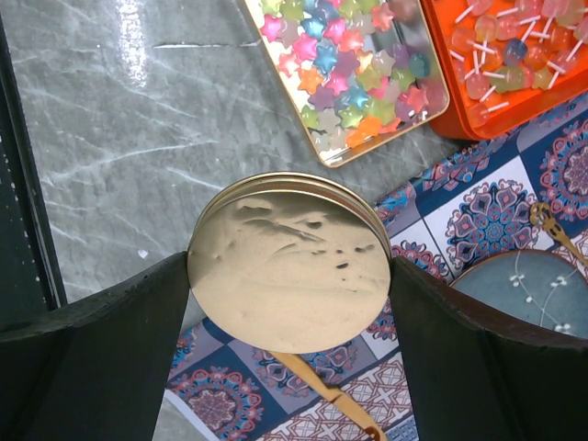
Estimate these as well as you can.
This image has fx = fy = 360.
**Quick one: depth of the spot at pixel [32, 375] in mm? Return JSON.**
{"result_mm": 63}

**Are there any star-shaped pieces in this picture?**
Yes, there are many colorful star-shaped pieces.

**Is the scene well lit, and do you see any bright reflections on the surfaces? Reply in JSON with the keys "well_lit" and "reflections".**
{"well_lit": true, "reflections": true}

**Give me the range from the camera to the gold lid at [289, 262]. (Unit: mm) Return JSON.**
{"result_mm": 134}

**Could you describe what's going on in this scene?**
Two dark gripper fingers hold a round, shiny gold object above a grey marbled surface. Nearby are a container of colorful stars and an orange container of lollipop-like pieces. A blue and white patterned cloth lies underneath a bluish round dish and some gold-colored utensils.

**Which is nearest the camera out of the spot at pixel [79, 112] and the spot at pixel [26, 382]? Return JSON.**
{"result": "spot at pixel [26, 382]"}

